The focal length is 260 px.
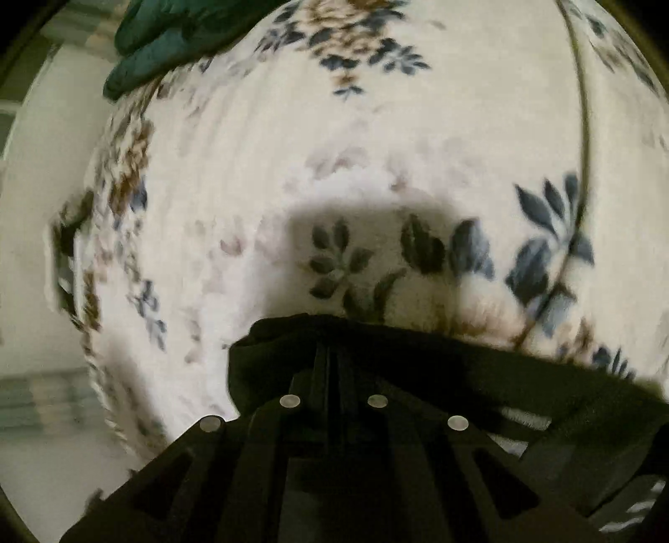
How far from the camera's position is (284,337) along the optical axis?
13.4cm

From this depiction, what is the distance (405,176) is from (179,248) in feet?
0.659

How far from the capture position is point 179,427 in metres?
0.215

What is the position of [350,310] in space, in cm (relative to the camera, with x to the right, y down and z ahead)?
(0.9, 1.5, 13.8)

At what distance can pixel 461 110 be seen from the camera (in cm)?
11.3

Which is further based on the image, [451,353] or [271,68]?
[271,68]

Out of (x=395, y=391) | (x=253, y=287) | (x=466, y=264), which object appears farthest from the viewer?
(x=253, y=287)

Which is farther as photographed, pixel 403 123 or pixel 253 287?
pixel 253 287

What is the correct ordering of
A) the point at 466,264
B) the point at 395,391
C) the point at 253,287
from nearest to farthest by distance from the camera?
the point at 395,391, the point at 466,264, the point at 253,287

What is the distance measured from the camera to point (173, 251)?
21.3cm

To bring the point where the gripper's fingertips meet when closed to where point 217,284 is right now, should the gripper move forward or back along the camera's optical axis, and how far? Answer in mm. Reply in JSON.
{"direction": "forward", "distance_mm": 56}

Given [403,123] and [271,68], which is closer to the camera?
[403,123]

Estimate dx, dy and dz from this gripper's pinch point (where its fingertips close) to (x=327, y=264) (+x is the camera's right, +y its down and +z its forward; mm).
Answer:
(-4, -46, 16)

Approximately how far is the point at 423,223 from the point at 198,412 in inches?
9.57

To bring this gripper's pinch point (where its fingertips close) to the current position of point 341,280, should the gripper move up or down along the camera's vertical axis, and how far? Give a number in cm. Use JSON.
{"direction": "up", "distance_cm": 3.7}

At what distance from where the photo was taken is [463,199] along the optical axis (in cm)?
11.5

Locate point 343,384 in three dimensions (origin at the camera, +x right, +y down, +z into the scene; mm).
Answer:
(4, 38, 90)

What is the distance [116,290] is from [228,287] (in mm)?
267

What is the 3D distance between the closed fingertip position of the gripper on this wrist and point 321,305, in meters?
0.029

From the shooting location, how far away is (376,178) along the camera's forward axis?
0.136m

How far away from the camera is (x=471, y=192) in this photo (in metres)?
0.113

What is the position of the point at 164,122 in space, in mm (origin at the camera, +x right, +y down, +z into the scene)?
(-233, -220, 248)

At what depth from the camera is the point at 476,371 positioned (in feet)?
0.331

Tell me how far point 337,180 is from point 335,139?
3.0 centimetres

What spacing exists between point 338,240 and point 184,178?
184 mm

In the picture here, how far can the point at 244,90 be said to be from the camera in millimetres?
185
